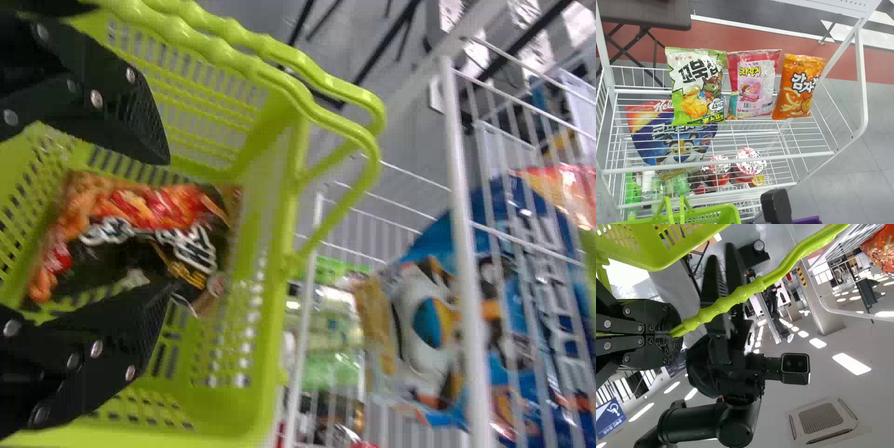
(1) How far is the spot at column 564, row 308 from me, looking through this camera? (in inches)
Solution: 12.8
(2) How far is the spot at column 427, row 30 from me, looking through this camera? (in inches)
Solution: 89.5
(3) How far is the spot at column 479, row 387 from me, looking through this camera? (in inches)
Solution: 7.9
(4) How far is the spot at column 433, row 252 from me, looking through this camera? (in inches)
Solution: 17.0
(5) How far is the spot at column 317, row 402 from me, looking through this camera? (in inches)
Solution: 25.9
(6) How far is the spot at column 475, row 387 from me, looking through this camera? (in inches)
Solution: 7.9
